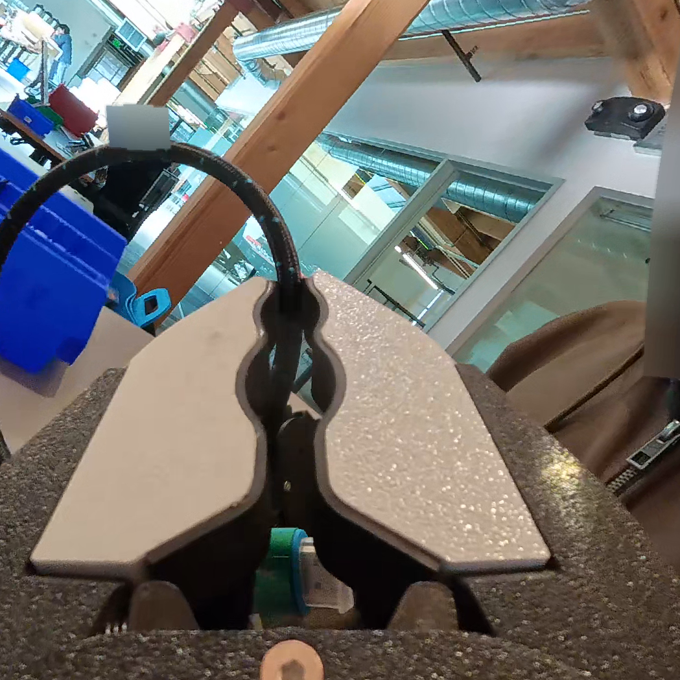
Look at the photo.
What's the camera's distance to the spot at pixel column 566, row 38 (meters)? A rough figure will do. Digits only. 3.04
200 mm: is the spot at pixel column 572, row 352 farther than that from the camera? Yes.
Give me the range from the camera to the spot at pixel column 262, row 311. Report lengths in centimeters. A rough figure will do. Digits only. 11
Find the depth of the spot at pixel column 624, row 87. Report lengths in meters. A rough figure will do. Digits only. 2.61
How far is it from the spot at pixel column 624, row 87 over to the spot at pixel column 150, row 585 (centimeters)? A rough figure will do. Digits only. 315
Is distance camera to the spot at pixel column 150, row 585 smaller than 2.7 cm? No.
